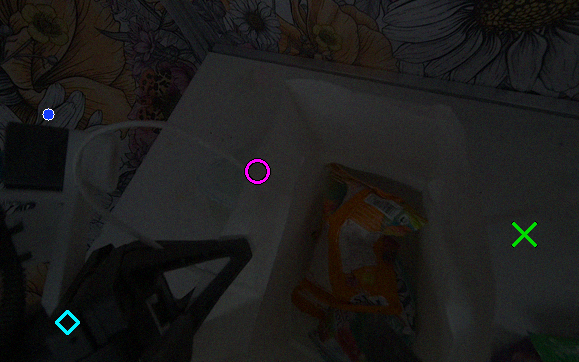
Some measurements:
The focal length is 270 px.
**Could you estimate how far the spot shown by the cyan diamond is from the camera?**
Maybe 113 mm.

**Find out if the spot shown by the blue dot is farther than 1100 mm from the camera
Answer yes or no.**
No.

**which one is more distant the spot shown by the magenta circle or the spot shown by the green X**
The spot shown by the green X is further.

